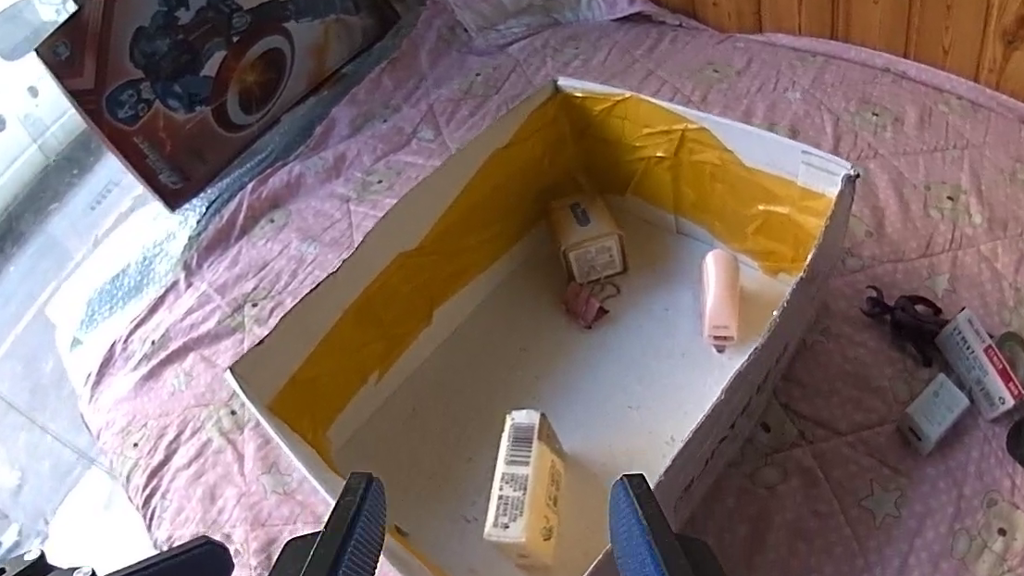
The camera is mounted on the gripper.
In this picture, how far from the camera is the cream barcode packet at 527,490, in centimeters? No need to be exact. Roughly 28 centimeters.
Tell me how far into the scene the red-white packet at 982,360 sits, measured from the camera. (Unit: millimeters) Roughly 249 millimeters.
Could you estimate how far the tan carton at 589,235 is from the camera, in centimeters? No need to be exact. Roughly 38 centimeters.
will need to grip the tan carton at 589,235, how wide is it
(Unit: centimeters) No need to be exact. Roughly 5 centimeters.
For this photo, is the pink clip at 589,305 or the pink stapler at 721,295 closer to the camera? The pink stapler.
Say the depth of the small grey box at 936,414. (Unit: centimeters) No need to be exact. Roughly 26 centimeters.
